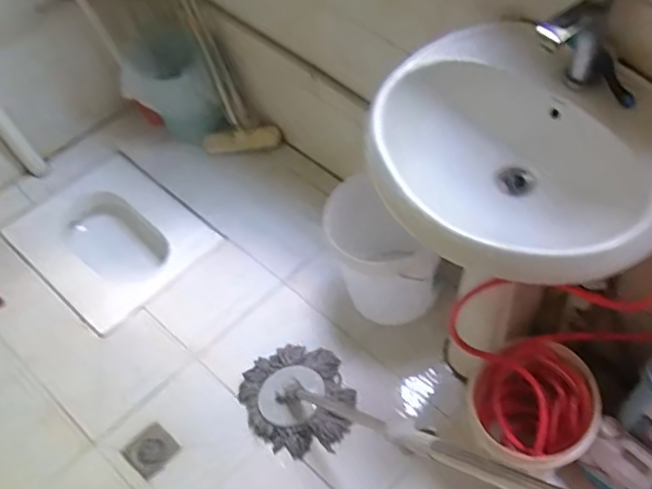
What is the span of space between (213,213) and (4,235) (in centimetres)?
54.5

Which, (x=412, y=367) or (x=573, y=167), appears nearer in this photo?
(x=573, y=167)

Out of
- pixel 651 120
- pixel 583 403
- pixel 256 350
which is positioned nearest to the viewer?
pixel 651 120

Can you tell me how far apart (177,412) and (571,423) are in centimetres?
89.3

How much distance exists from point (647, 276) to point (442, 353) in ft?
1.705

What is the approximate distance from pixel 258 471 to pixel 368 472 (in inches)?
9.67

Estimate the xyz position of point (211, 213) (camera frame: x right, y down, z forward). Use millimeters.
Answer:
(-310, -79, 1774)

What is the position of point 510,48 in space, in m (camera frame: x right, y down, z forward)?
(0.283, -0.297, 0.884)

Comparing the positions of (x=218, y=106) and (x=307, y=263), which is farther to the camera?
(x=218, y=106)

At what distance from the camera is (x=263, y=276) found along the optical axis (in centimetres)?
158.8

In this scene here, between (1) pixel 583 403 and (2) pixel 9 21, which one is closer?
(1) pixel 583 403

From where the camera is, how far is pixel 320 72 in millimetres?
1508

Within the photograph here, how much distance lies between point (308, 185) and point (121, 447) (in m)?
0.842

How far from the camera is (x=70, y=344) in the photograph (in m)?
1.561

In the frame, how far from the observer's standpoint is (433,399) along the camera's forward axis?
130.6 centimetres

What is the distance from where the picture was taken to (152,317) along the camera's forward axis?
1.581 meters

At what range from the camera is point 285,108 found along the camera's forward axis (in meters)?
1.779

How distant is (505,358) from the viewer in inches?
43.55

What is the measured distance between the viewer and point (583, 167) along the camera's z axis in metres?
0.850

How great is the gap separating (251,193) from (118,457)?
78.4 centimetres

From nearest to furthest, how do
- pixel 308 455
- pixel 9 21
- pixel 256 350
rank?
pixel 308 455
pixel 256 350
pixel 9 21

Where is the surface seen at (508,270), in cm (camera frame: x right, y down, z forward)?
(24.3, 3.4, 74.2)

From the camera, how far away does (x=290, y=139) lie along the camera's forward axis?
1.855 m
